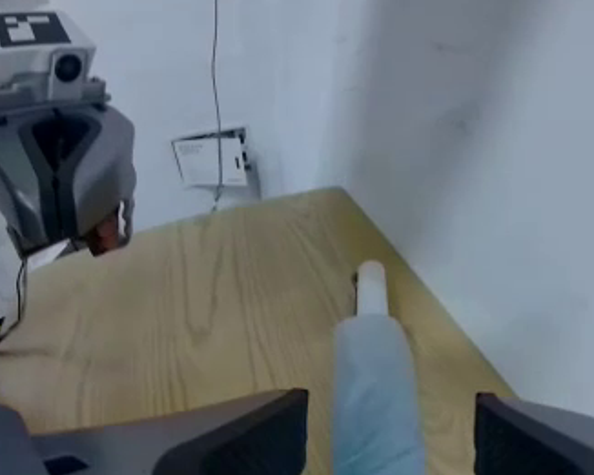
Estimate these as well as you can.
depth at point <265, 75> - 0.894m
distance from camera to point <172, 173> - 1.113m
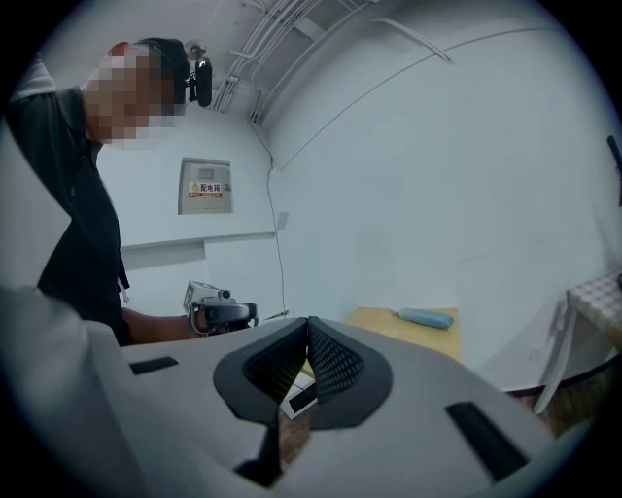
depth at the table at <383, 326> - 0.632m
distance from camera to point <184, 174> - 0.942m
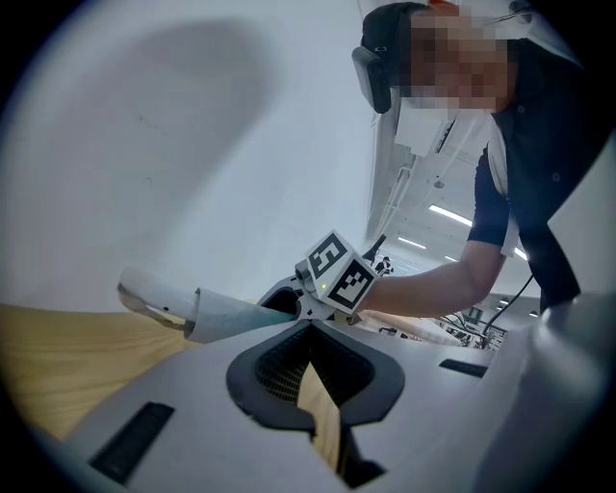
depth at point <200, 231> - 0.208m
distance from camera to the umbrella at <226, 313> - 0.130m
